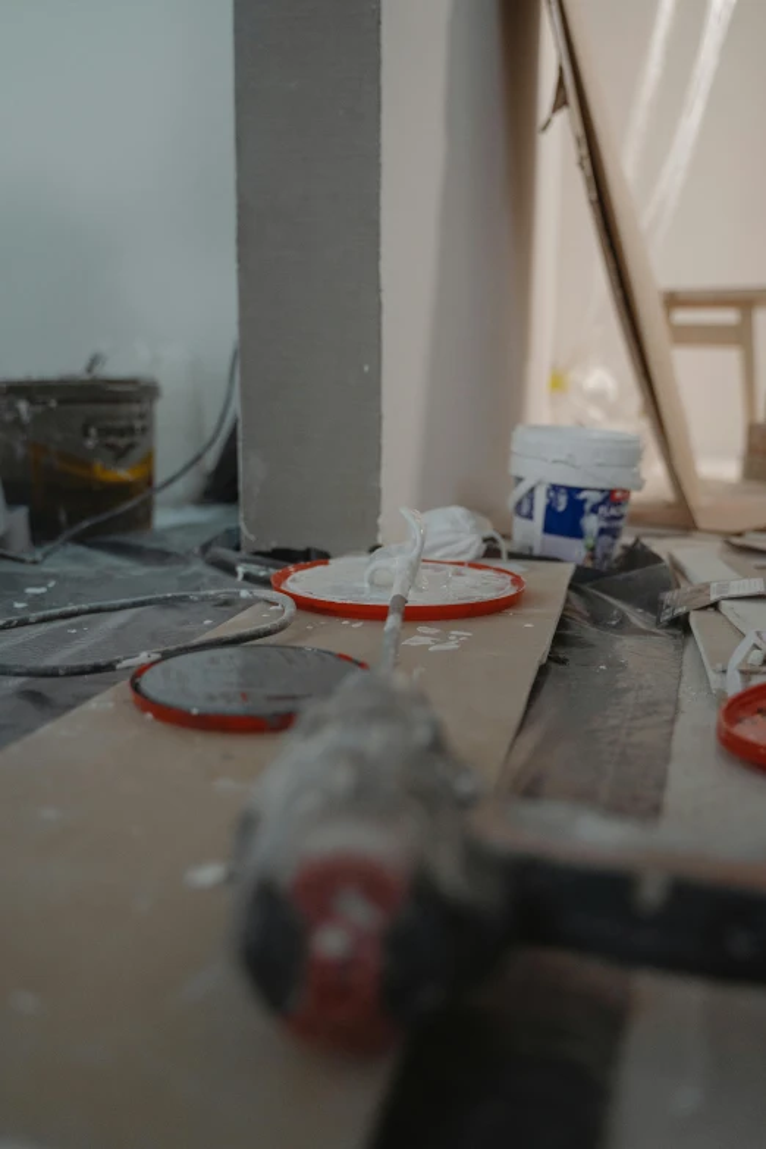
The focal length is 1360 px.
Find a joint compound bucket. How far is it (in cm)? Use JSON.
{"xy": [573, 490], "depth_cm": 194.5}
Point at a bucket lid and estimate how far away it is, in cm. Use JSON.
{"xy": [239, 686], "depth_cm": 128.2}
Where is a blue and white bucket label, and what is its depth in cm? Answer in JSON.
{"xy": [571, 523], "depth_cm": 195.3}
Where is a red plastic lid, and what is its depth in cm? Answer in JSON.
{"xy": [410, 609], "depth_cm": 152.5}
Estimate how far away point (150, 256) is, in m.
2.666
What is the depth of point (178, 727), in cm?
123.9
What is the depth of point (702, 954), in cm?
92.4
